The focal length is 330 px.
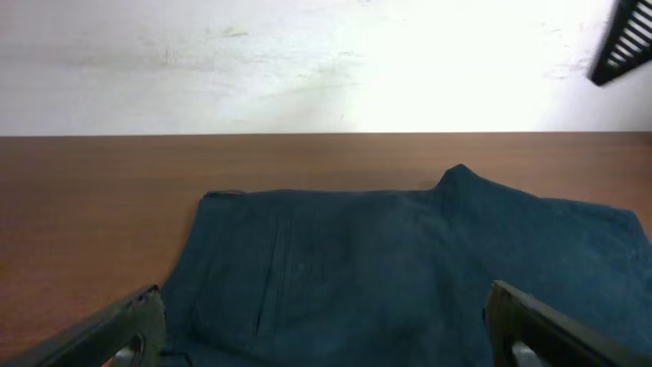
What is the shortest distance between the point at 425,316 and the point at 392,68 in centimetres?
43.9

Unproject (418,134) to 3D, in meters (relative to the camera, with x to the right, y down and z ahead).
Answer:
(0.180, -0.100, 0.658)

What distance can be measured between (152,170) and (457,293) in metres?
0.438

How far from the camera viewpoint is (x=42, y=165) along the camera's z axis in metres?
0.483

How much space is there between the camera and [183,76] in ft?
1.801

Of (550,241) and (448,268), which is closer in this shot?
(448,268)

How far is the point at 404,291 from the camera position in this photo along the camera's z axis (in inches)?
12.63

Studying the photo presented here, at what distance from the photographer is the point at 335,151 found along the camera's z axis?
57.0 centimetres

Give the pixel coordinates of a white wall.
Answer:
(307, 61)

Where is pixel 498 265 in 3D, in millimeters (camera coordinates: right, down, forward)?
(187, 88, 359)

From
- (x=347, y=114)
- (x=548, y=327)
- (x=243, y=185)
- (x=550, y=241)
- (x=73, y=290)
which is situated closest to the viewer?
(x=548, y=327)

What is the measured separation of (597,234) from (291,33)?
1.693ft

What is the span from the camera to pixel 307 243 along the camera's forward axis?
1.230 feet

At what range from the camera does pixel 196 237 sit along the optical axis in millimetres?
369

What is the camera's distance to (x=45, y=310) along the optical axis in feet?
0.917

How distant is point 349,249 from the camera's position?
14.38 inches

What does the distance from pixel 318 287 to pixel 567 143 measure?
626 mm

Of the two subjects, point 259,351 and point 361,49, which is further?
point 361,49
